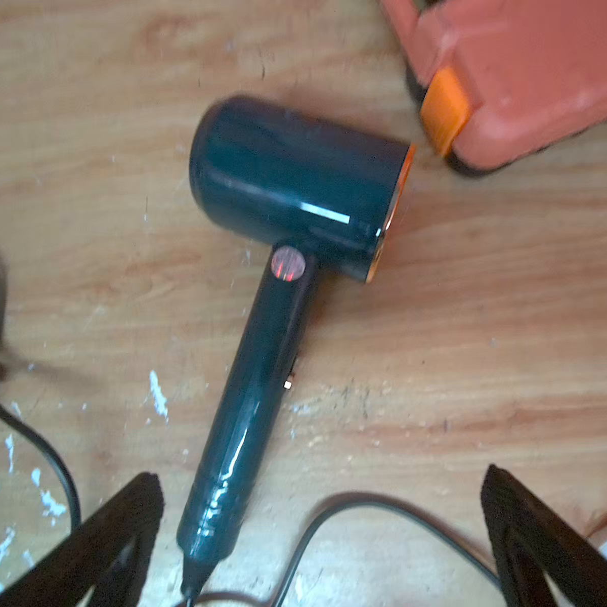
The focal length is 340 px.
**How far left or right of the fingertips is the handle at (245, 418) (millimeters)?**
Probably 43 millimeters to the left.

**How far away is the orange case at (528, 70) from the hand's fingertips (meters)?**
0.219 meters in a straight line.

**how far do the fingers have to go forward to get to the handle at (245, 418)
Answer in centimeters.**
Close to 7.0 centimeters.

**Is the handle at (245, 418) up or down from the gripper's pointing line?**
Move the gripper down.

